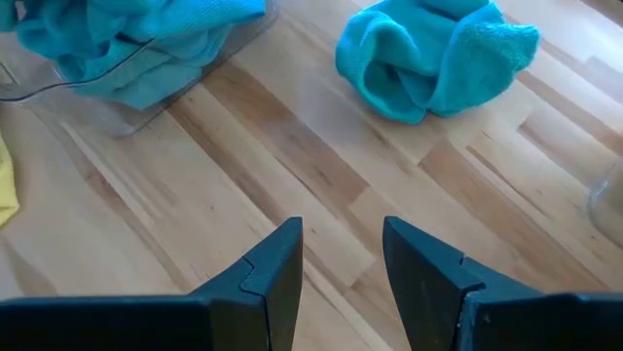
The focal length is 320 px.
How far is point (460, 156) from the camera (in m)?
0.296
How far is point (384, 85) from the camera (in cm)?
29.9
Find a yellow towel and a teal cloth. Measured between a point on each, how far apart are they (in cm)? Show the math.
Yellow towel: at (10, 206), depth ≈ 29.8 cm
Teal cloth: at (431, 54), depth ≈ 26.1 cm
Offset in the image plane ≈ 40.9 cm
Depth offset = 29.8 − 26.1 = 3.7 cm
Distance = √(offset in the image plane² + depth offset²) = √(40.9² + 3.7²) = 41.1 cm
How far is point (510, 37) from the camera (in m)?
0.235
